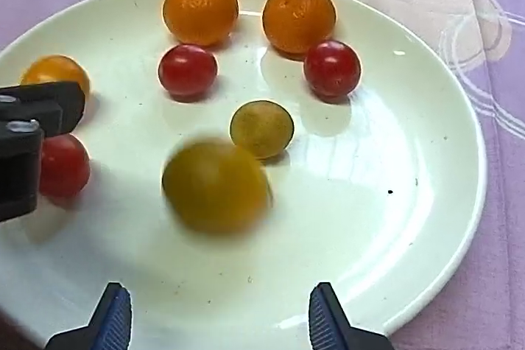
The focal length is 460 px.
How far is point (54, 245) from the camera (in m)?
0.186
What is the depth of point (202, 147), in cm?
17.9
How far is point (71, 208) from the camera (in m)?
0.199
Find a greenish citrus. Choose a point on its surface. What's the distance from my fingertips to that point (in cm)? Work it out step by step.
Where the fingertips would meet: at (225, 304), depth ≈ 12.9 cm
Greenish citrus: at (216, 185), depth ≈ 17.4 cm
Forward = object depth - fingertip depth = 17.4 - 12.9 = 4.5 cm
Right of the fingertips ≈ -0.3 cm
Down from the fingertips ≈ -3.4 cm
Total distance = √(forward² + right² + down²) = √(4.5² + (-0.3)² + (-3.4)²) = 5.6 cm
